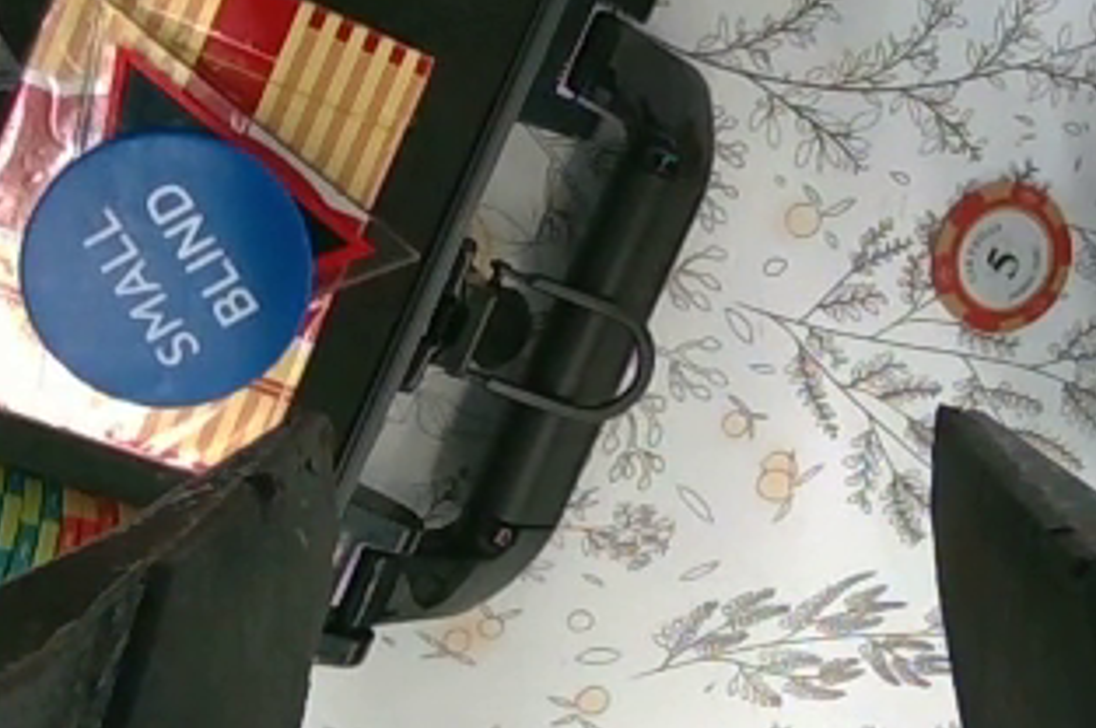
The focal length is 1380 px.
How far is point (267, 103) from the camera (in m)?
0.249
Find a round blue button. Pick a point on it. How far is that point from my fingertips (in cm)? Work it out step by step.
Where the fingertips would meet: pixel (629, 451), depth ≈ 14.9 cm
Round blue button: pixel (162, 250), depth ≈ 23.5 cm
Forward = object depth - fingertip depth = 23.5 - 14.9 = 8.6 cm
Right of the fingertips ≈ -8.1 cm
Down from the fingertips ≈ -2.3 cm
Total distance = sqrt(forward^2 + right^2 + down^2) = sqrt(8.6^2 + (-8.1)^2 + (-2.3)^2) = 12.0 cm
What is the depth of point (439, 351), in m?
0.276
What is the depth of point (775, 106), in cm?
33.9
